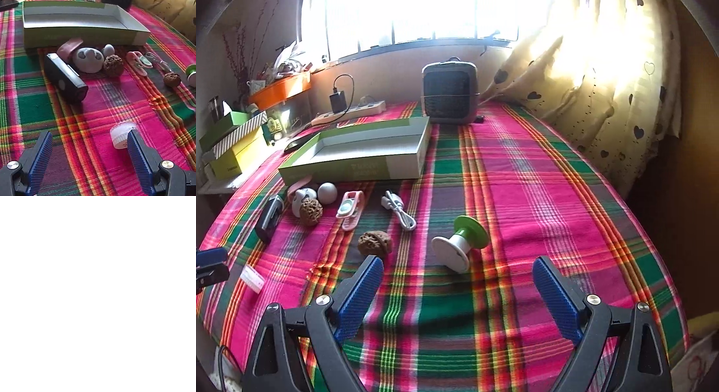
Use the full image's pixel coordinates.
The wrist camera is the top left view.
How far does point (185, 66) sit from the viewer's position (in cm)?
32.1

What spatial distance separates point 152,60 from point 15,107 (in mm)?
238

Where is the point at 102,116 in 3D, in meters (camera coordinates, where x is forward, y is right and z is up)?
(0.179, 0.005, -0.021)

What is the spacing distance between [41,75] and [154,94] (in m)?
0.16

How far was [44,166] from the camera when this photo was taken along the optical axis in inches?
3.55

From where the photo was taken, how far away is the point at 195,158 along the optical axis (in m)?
0.17

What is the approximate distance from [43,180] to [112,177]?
62 mm

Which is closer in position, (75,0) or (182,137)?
(182,137)

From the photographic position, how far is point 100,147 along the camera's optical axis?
15.4cm

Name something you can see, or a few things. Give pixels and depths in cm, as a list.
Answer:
- grey round toy (88, 60): 21.4 cm
- white cap (120, 134): 14.5 cm

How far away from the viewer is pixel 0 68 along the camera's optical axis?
18.6 cm

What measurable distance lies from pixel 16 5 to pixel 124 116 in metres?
0.39

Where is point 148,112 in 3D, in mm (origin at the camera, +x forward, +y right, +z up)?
(200, 66, -19)

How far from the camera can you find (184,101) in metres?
0.23

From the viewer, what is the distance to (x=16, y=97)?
16.5 centimetres

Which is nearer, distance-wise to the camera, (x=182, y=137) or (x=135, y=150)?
(x=135, y=150)

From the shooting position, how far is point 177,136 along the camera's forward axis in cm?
18.4
